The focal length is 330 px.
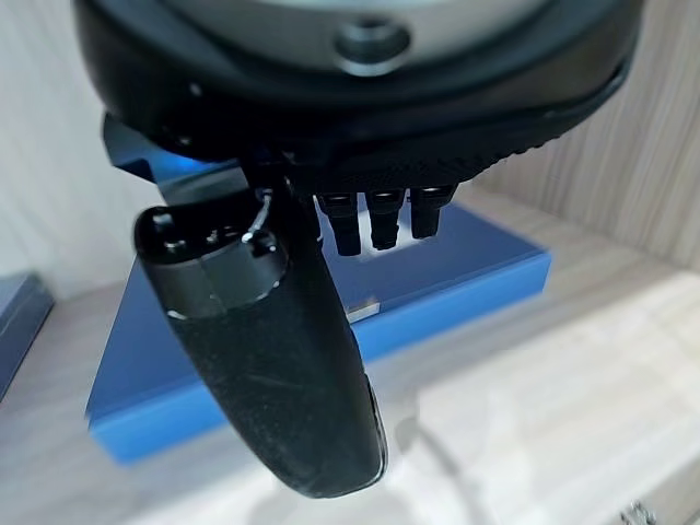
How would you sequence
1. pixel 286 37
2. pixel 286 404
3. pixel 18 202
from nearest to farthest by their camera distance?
pixel 286 37
pixel 286 404
pixel 18 202

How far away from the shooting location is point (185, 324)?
0.055 meters

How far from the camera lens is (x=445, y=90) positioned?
49 millimetres

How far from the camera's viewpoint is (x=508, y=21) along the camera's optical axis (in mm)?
45

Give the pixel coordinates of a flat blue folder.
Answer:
(458, 286)

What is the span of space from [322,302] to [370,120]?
3.3 cm

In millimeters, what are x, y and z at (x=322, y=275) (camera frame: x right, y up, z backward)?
(-6, 0, -65)

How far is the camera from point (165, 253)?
0.173 feet

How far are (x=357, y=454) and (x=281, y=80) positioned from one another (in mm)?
76

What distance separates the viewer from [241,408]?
0.064 m

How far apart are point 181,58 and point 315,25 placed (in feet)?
0.061

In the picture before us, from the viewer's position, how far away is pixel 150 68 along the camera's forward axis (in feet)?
0.146

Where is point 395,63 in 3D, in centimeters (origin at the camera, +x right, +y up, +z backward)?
(0.6, 3.0, -4.7)

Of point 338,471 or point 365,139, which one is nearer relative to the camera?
point 365,139

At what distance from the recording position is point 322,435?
7.0cm

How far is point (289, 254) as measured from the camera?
0.057m

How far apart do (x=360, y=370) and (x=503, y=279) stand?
7.01 inches

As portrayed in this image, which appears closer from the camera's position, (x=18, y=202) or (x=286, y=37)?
(x=286, y=37)
